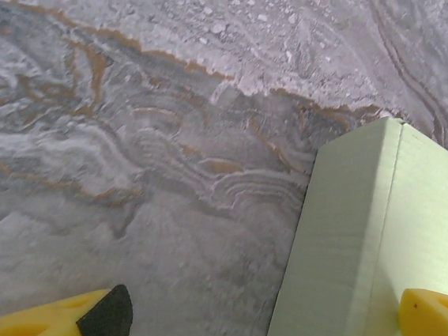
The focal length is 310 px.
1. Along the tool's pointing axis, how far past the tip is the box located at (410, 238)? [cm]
The box located at (410, 238) is 1.3 cm ahead.
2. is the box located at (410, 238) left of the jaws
no
